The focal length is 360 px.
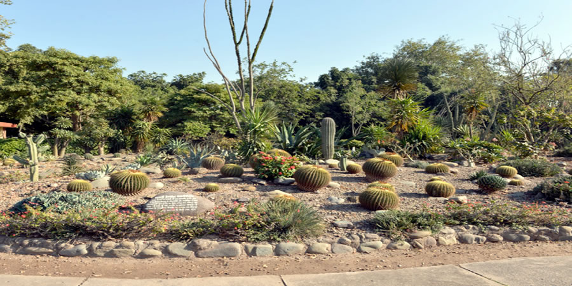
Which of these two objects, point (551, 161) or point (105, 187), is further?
point (551, 161)

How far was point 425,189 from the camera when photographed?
779 cm

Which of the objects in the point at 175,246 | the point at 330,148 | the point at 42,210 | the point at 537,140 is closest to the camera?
the point at 175,246

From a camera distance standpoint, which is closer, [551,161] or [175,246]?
[175,246]

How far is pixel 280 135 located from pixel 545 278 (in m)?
9.20

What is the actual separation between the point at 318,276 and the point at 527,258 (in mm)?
2956

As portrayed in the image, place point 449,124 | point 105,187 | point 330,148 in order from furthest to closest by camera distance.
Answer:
point 449,124 > point 330,148 > point 105,187

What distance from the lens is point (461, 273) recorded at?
4.18 meters

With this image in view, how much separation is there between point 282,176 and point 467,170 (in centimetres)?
613

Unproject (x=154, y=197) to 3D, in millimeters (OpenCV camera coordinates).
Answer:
(-2332, 965, 6363)

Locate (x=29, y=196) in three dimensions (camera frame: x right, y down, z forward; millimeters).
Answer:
(-5440, 1126, 7598)

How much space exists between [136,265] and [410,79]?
48.7ft

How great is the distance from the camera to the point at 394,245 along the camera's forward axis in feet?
16.7

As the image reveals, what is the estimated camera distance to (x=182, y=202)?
6.12 metres

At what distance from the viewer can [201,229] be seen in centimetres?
504

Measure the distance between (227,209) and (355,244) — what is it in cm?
238

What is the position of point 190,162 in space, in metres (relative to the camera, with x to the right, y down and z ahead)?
(-2.85, 0.58, 10.66)

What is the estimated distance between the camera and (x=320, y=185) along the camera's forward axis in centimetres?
765

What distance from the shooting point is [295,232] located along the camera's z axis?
5.13 meters

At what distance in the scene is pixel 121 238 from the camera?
16.3ft

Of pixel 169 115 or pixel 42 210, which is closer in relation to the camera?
pixel 42 210

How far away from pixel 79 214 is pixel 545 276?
20.1ft

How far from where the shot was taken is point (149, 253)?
15.4 ft
